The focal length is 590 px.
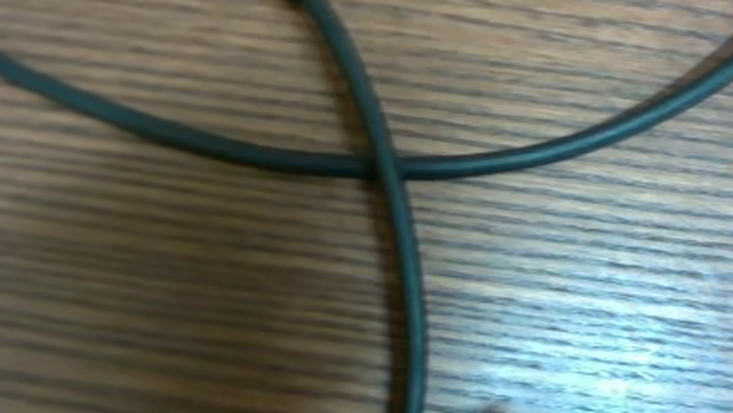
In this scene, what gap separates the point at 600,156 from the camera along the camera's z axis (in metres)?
0.11

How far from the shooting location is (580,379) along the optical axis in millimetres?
101

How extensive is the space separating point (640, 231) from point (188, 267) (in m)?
0.08

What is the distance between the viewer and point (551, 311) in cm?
10.4

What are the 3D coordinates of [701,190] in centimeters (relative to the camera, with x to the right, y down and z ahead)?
(6.2, -0.3, 10.8)

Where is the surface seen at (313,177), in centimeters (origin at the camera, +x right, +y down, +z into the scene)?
(-1.0, -0.5, 11.2)

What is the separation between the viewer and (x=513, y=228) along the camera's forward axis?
0.11 m

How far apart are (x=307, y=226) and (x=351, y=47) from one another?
3.3 cm

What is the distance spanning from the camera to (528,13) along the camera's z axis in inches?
4.62

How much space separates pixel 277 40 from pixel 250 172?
0.03 metres

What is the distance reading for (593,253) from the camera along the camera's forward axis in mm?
106

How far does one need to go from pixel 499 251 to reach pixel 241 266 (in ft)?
0.16

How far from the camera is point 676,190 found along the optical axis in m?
0.11

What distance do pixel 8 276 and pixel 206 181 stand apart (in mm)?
41

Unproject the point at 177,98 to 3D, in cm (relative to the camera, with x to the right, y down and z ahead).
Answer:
(-3.7, -2.1, 11.7)

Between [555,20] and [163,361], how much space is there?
0.10 metres

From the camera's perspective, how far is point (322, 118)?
0.11m

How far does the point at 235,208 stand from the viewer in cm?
11.1
